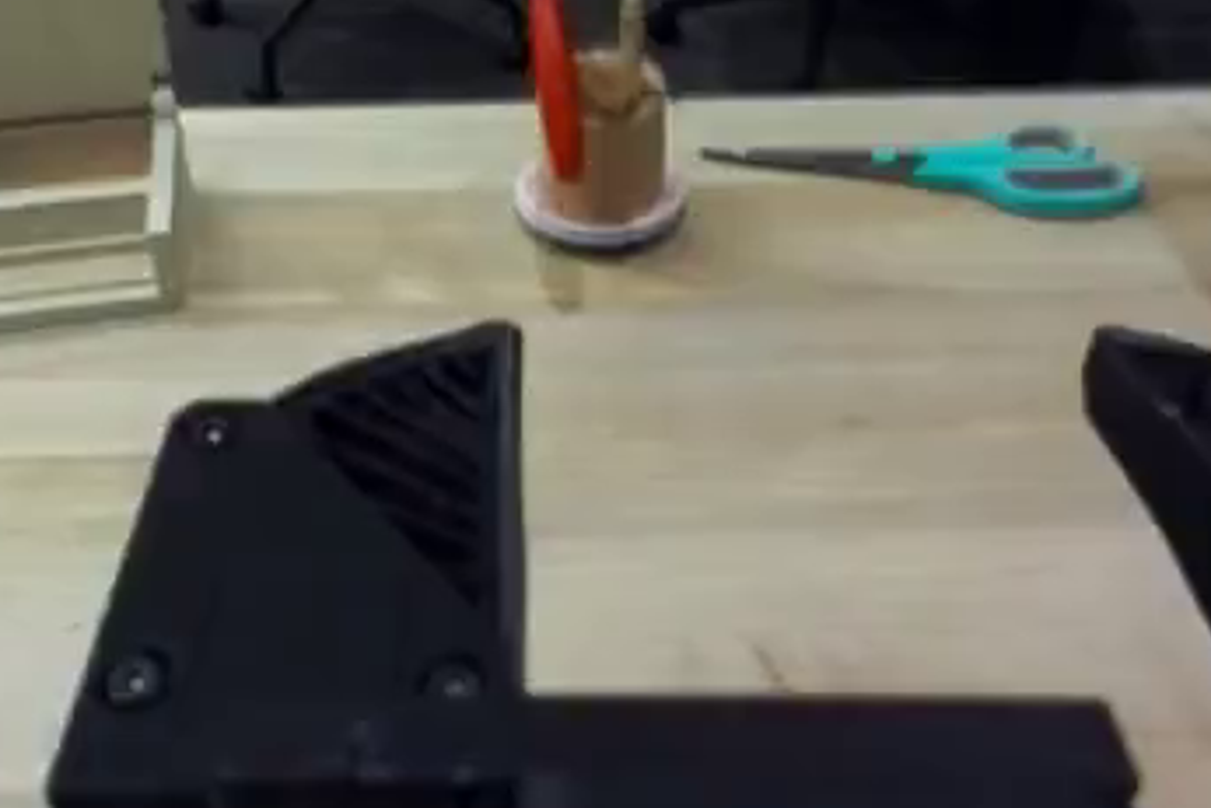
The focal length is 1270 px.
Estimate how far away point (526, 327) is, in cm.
54.3
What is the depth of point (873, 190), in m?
0.627
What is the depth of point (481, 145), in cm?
66.7
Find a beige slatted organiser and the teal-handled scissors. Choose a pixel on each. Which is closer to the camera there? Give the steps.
Beige slatted organiser: pixel (33, 211), depth ≈ 55.4 cm
Teal-handled scissors: pixel (1030, 173), depth ≈ 62.0 cm
Comparison: 55.4 < 62.0
Closer: beige slatted organiser
